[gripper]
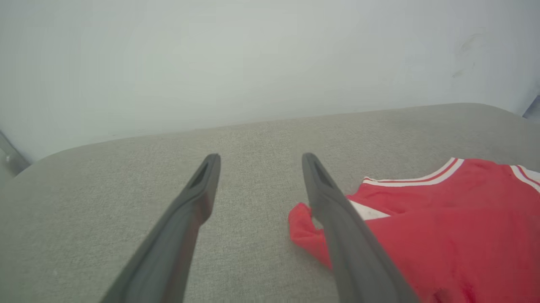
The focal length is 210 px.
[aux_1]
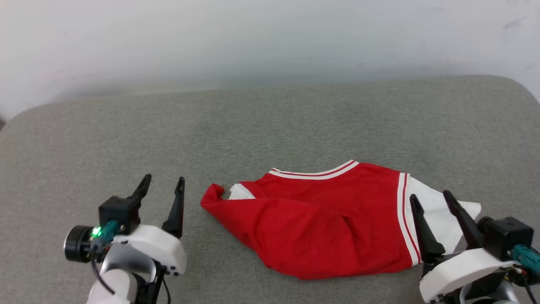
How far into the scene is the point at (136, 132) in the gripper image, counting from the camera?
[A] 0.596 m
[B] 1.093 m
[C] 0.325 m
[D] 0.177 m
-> [A] 0.596 m
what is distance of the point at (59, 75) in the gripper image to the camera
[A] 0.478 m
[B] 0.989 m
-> [A] 0.478 m
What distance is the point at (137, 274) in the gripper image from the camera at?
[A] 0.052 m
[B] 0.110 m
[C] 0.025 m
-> [A] 0.052 m
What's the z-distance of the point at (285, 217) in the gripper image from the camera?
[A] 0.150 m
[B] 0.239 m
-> [B] 0.239 m
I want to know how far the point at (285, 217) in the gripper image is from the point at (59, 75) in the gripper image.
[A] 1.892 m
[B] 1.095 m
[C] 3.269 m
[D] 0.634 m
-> [D] 0.634 m
